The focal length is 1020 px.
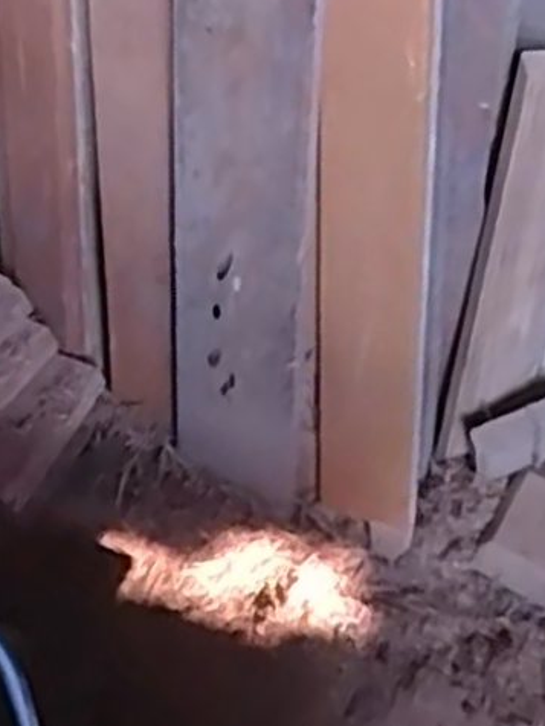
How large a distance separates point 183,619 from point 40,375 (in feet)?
1.051

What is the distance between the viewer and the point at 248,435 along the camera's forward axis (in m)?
1.131

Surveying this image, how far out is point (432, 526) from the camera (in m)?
1.186

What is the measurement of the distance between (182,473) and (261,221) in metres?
0.347

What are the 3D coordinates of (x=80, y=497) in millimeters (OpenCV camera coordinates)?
(-222, 151, 1248)

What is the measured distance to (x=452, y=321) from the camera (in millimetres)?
1094

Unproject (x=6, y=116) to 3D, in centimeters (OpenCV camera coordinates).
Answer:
(-31.2, -28.9, 118.3)

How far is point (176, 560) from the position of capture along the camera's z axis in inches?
47.21

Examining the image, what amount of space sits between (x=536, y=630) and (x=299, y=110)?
613 millimetres

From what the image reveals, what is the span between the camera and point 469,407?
113.7 cm

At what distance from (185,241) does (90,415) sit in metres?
0.284

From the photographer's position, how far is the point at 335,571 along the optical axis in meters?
1.187

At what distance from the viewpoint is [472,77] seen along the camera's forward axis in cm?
94.1

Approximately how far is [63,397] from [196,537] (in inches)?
8.75

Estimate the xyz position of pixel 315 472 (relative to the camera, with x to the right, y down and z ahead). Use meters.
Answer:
(0.049, 0.117, 1.173)

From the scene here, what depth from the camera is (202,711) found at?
45.50 inches

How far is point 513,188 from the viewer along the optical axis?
991 millimetres

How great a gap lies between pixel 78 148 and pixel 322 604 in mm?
565
